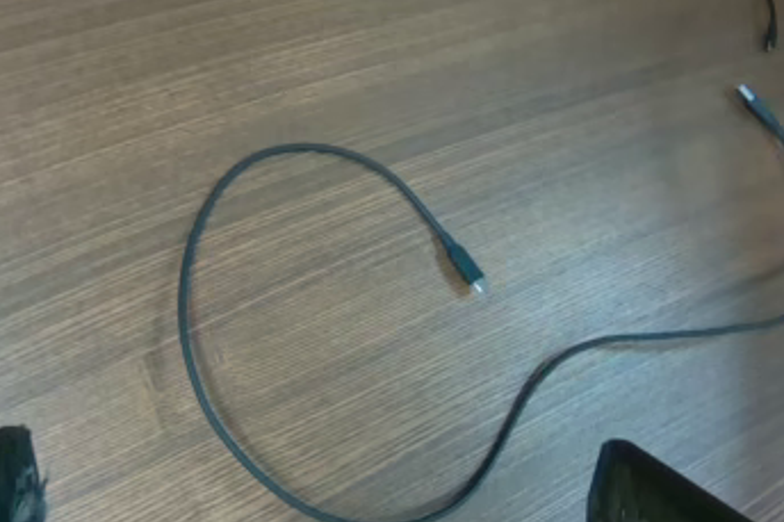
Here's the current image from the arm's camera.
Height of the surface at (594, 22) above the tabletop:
0.0 cm.
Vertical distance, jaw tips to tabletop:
29.1 cm.
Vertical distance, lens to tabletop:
38.9 cm.
